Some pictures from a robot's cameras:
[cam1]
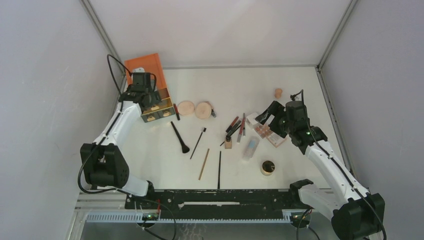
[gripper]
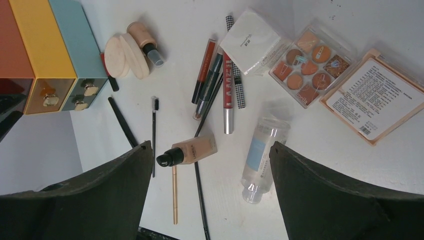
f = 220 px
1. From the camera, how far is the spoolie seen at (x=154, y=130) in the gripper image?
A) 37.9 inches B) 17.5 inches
B)
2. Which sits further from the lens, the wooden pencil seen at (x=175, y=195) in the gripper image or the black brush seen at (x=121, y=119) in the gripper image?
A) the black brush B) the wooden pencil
A)
